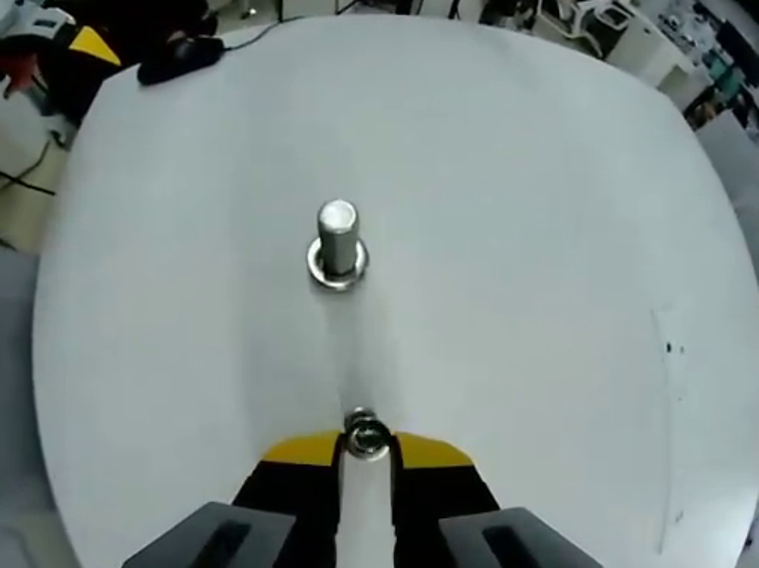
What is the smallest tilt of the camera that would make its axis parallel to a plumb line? 19 deg
